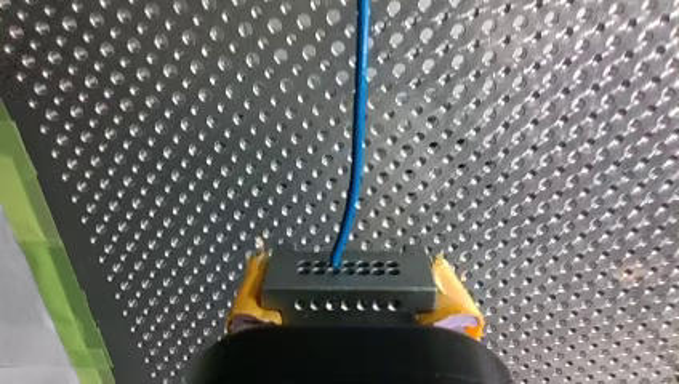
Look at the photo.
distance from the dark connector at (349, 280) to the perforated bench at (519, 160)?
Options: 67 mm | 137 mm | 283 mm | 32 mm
283 mm

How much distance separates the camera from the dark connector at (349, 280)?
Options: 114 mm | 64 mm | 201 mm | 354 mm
114 mm

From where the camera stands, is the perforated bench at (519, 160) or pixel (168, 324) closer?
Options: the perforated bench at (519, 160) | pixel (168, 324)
the perforated bench at (519, 160)

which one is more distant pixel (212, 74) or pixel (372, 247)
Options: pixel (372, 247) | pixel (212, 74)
pixel (372, 247)

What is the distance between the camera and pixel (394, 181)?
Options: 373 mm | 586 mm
373 mm

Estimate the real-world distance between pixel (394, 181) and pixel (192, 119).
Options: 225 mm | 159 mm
159 mm

